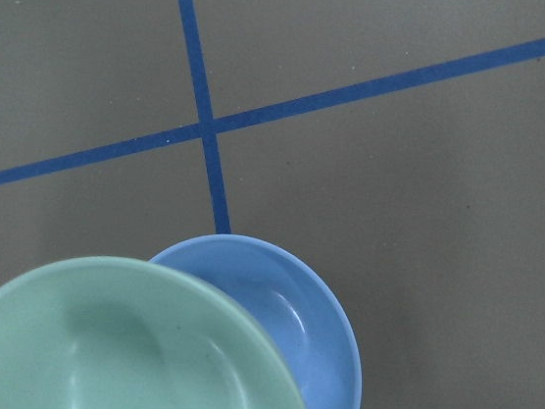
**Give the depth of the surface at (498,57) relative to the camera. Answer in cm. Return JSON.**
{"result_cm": 26}

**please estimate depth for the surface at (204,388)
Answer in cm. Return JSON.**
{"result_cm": 19}

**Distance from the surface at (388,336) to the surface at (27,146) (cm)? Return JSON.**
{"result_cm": 28}

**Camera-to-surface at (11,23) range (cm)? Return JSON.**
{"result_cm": 34}

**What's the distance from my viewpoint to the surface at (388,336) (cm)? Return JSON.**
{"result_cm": 26}

